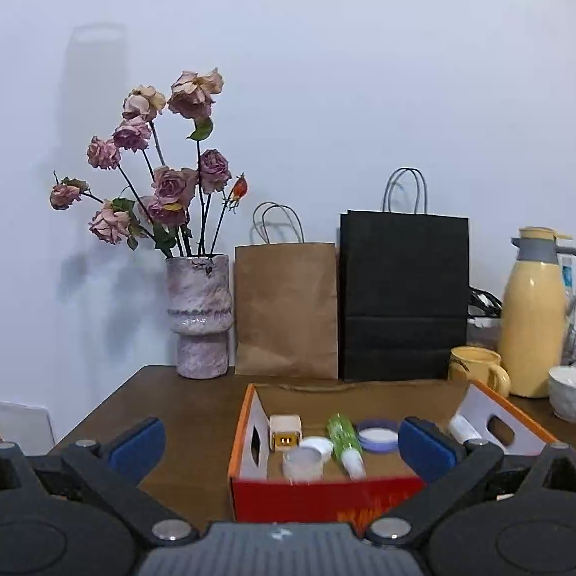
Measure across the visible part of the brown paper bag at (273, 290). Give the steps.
Physical size ≈ 20.8 cm
Edges: (235, 291), (336, 290)
Size in pixels = sqrt((336 - 235)^2 + (291 - 290)^2) = 101 px
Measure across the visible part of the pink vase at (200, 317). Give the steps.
Physical size ≈ 12.1 cm
Edges: (170, 319), (232, 315)
Size in pixels = sqrt((232 - 170)^2 + (319 - 315)^2) = 62 px
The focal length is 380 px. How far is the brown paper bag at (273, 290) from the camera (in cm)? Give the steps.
Depth = focal length * physical size / size in pixels = 380 * 20.8 / 101 = 78.3 cm
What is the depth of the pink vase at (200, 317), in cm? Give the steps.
Depth = focal length * physical size / size in pixels = 380 * 12.1 / 62 = 74.2 cm
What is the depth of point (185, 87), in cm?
42.3
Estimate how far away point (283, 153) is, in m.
0.74
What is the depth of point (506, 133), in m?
0.70
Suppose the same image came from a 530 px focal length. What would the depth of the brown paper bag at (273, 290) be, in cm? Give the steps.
Depth = focal length * physical size / size in pixels = 530 * 20.8 / 101 = 109.1 cm
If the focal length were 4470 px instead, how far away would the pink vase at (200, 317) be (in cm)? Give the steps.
Depth = focal length * physical size / size in pixels = 4470 * 12.1 / 62 = 872.4 cm
